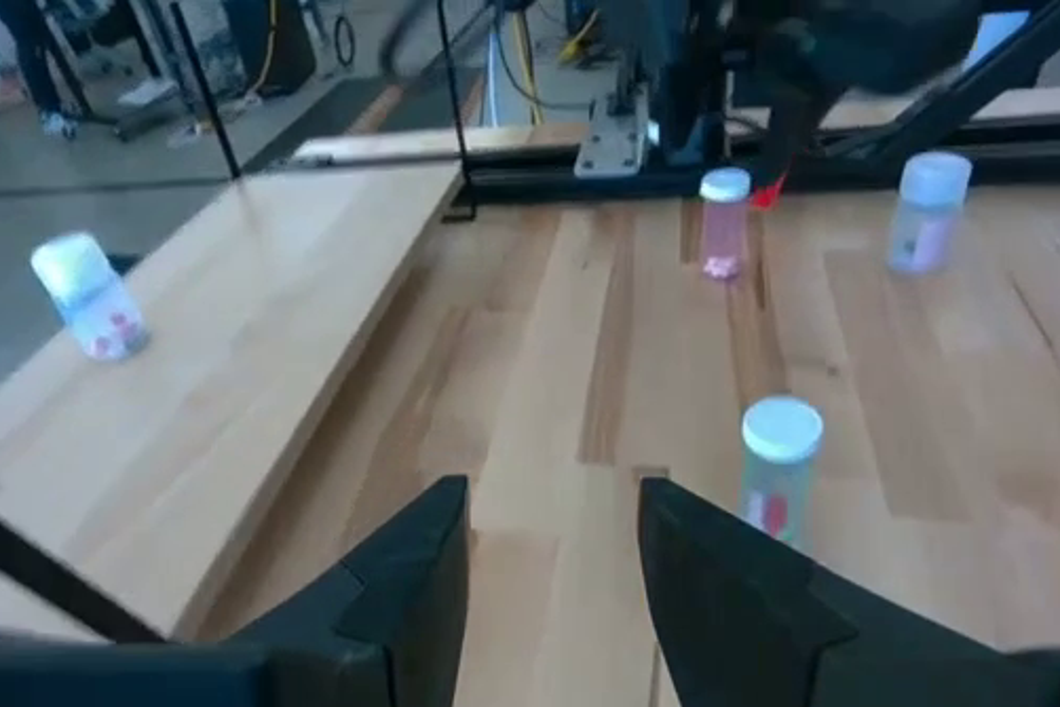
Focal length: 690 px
What depth does the camera see the white cap at x=780, y=423 at?
Answer: 23.9 cm
camera to the pink bottle at x=725, y=188 distance pls
Answer: 38.2 cm
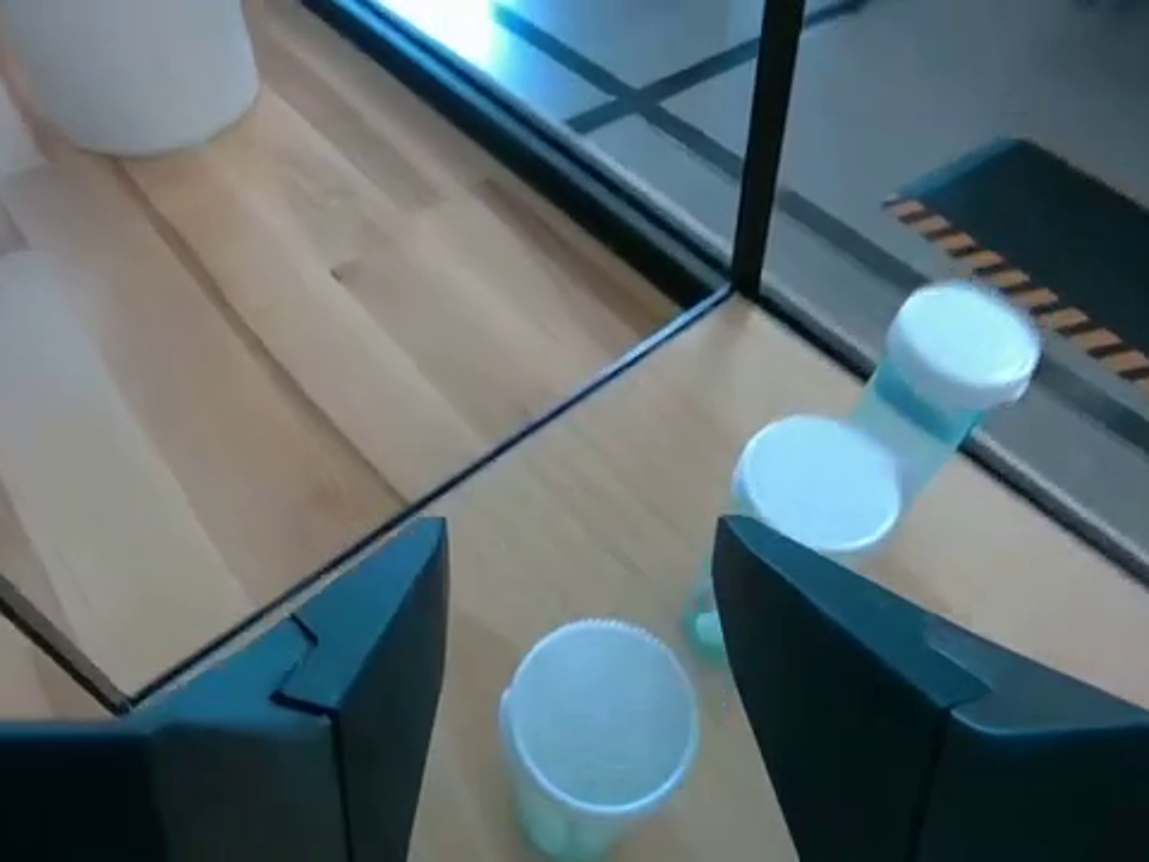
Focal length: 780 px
What depth does the camera see the white cap at x=965, y=345 at?
Answer: 15.0 cm
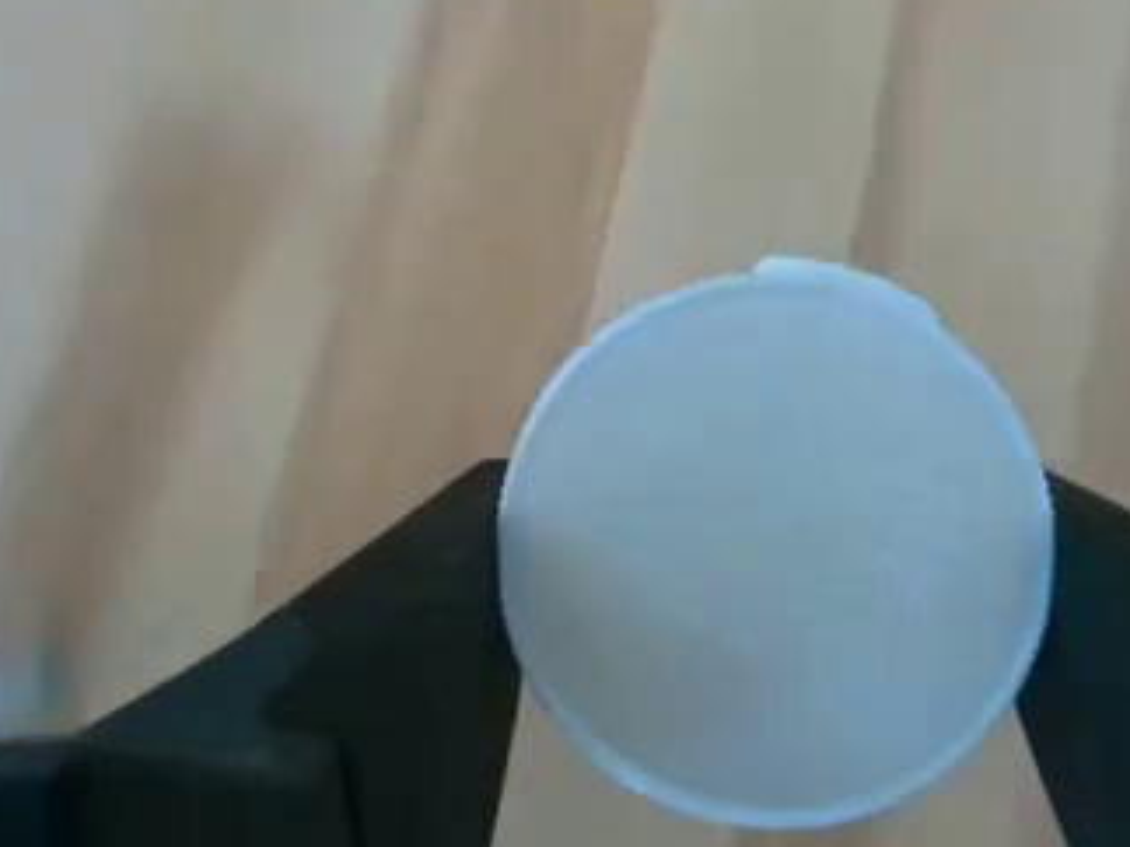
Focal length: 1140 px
What depth does the camera see the white cap at x=774, y=502 at?
Answer: 8.6 cm
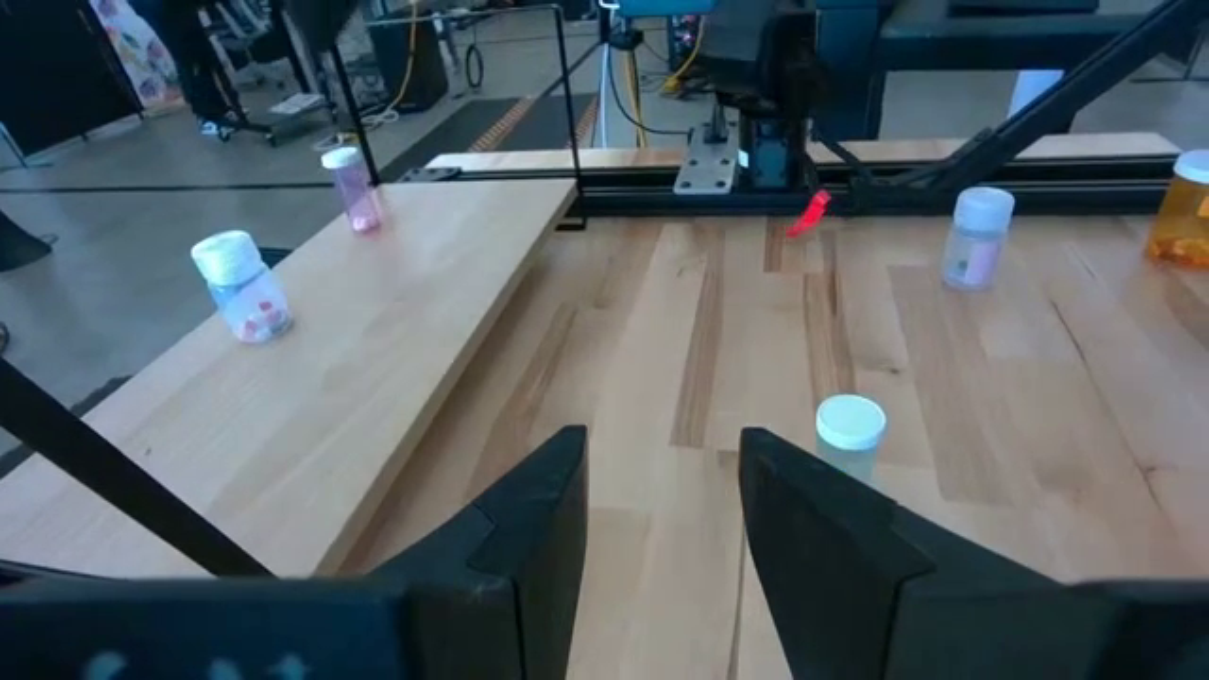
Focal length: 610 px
What depth does the camera see the white cap at x=851, y=418 at?
Answer: 24.4 cm
